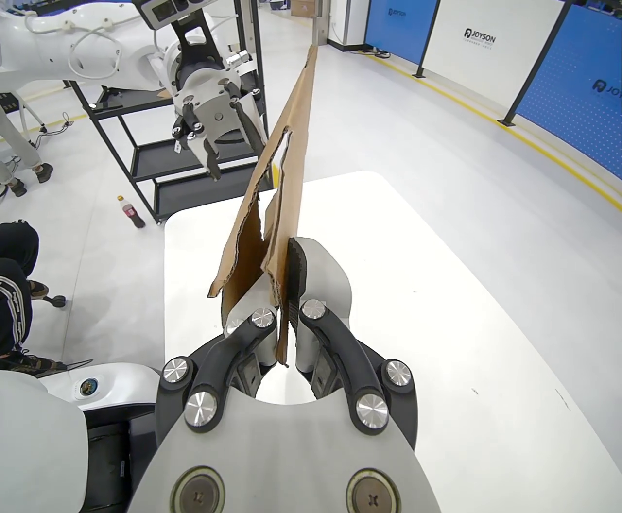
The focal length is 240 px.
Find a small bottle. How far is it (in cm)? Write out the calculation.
Location: (132, 211)
Endpoints: (119, 196), (141, 228)
Apparent span = √((141 − 119)² + (228 − 196)²) = 39 px
Real span ≈ 23.0 cm
Depth = focal length × real span / apparent span = 240 × 23.0 / 39 = 141.5 cm
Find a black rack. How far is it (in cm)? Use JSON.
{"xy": [132, 101], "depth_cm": 95.7}
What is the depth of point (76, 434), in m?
0.303
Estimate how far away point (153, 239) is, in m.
1.454
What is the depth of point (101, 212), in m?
1.637
